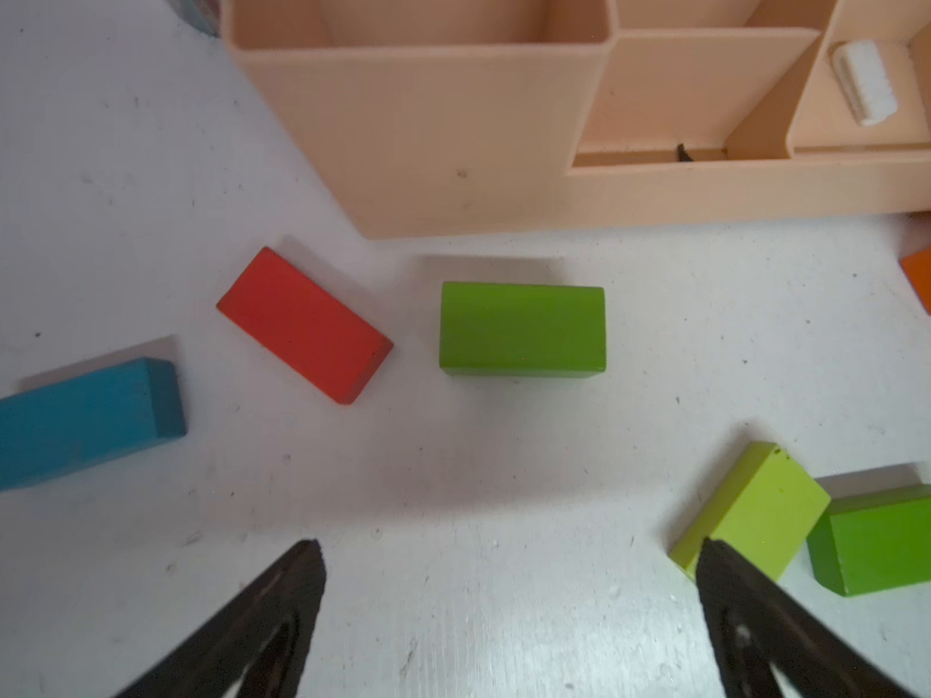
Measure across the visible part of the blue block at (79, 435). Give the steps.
Physical size ≈ 3.1 cm
Endpoints: (62, 380), (89, 468)
Apparent size = √((89 − 62)² + (468 − 380)²) = 92 px
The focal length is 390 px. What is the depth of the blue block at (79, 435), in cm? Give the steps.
Depth = focal length × physical size / apparent size = 390 × 3.1 / 92 = 13.1 cm
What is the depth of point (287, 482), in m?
0.154
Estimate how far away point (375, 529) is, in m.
0.153
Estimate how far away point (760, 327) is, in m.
0.176
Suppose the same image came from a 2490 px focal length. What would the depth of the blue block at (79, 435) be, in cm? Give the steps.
Depth = focal length × physical size / apparent size = 2490 × 3.1 / 92 = 83.9 cm
